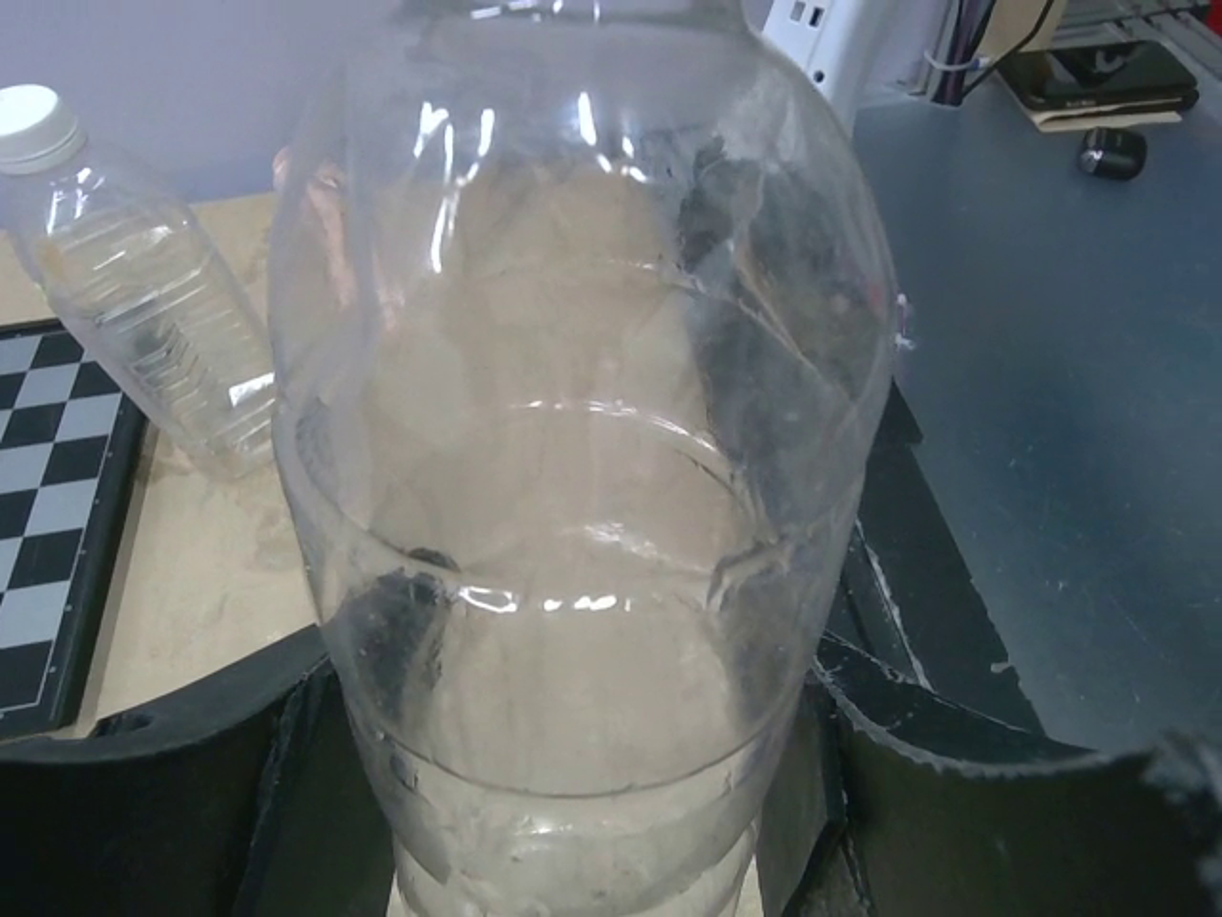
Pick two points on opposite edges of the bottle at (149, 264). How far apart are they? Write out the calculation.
True size: about 7.6 cm
Edges: (64, 321), (201, 230)
Apparent size = sqrt((201 - 64)^2 + (321 - 230)^2) = 164 px
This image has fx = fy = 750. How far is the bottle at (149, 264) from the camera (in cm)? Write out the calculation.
Depth = focal length * true size / apparent size = 750 * 7.6 / 164 = 34.8 cm
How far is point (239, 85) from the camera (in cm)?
59.8
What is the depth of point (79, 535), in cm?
43.5
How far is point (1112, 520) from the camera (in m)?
0.429
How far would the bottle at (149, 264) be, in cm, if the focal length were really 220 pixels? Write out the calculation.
Depth = focal length * true size / apparent size = 220 * 7.6 / 164 = 10.2 cm
